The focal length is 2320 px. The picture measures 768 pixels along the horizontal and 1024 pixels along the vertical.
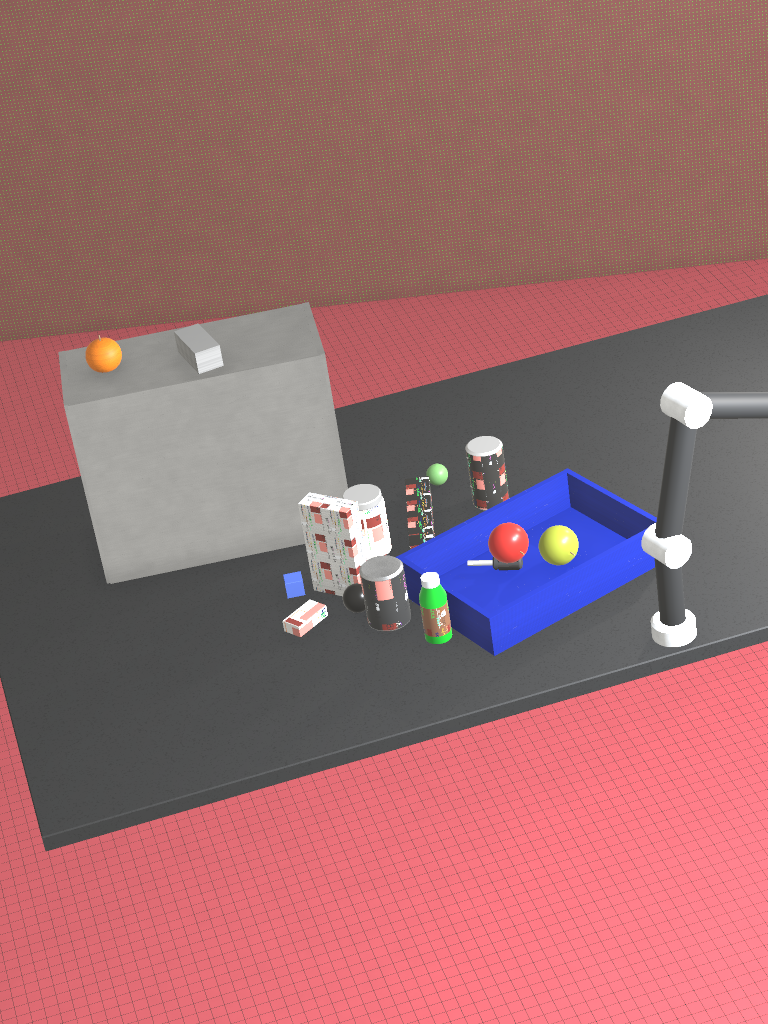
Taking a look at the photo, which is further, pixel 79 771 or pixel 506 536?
pixel 506 536

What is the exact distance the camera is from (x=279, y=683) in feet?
12.510

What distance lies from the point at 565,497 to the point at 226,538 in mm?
606

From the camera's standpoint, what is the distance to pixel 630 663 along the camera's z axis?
3.729 metres

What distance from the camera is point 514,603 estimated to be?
148.92 inches

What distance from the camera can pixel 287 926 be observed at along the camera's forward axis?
14.890 ft

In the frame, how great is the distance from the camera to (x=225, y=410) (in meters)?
3.994

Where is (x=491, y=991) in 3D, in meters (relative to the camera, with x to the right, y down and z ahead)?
(0.199, 0.890, 4.313)

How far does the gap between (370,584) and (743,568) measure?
2.069ft

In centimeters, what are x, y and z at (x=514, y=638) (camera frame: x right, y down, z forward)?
(21.4, 20.7, 380.8)

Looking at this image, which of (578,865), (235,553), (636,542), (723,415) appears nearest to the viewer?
(723,415)

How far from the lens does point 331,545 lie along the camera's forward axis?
3.947m

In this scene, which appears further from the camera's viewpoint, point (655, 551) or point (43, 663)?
point (43, 663)

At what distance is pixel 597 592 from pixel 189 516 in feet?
2.426

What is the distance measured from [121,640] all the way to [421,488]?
24.23 inches

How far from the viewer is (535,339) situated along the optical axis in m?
6.409

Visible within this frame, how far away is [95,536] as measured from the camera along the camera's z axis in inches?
168.38
